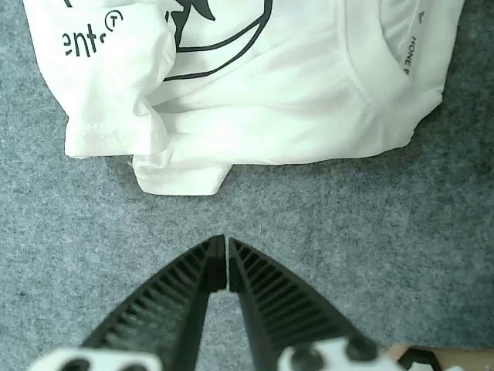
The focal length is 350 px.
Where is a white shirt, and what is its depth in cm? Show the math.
Pixel: (255, 86)
Edges: (55, 97), (442, 97)
Apparent size = 442 − 55 = 387 px
True size ≈ 23.3 cm
Distance = focal length × true size / apparent size = 350 × 23.3 / 387 = 21.1 cm
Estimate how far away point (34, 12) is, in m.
0.220
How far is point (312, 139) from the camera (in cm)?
18.7
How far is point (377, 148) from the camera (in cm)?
18.4
